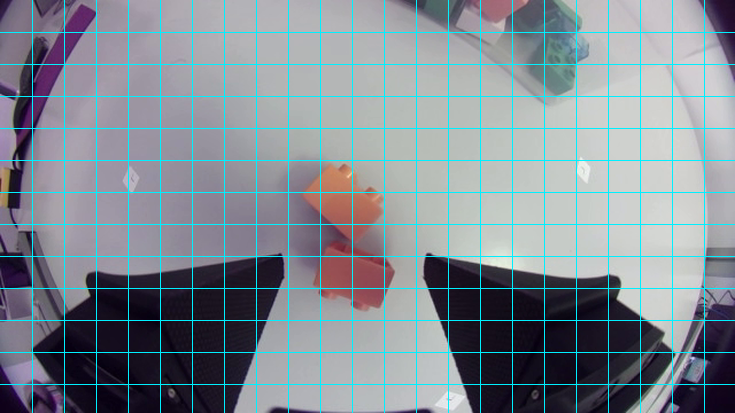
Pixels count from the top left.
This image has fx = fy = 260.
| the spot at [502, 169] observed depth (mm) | 144 |
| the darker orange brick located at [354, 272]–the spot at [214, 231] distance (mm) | 92 |
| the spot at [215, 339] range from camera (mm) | 51 |
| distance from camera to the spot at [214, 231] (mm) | 141 |
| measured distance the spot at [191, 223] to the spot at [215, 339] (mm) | 115 |
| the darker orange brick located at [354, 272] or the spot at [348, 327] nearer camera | darker orange brick located at [354, 272] |
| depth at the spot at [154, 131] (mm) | 147 |
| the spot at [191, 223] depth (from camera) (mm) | 141 |
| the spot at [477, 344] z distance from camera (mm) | 63 |
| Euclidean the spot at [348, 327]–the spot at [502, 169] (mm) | 132 |
